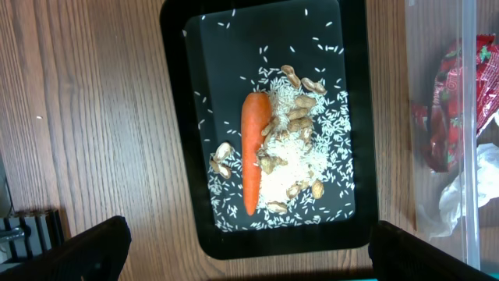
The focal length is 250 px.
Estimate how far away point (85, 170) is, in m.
0.305
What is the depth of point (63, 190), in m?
0.311
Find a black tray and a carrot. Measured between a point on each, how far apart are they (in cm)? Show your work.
Black tray: at (344, 234), depth: about 29.5 cm
Carrot: at (257, 108), depth: about 25.5 cm
Offset in the image plane: about 17.5 cm
Depth offset = 29.5 - 25.5 = 4.0 cm
Distance = sqrt(offset in the image plane^2 + depth offset^2) = sqrt(17.5^2 + 4.0^2) = 18.0 cm
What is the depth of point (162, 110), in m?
0.288
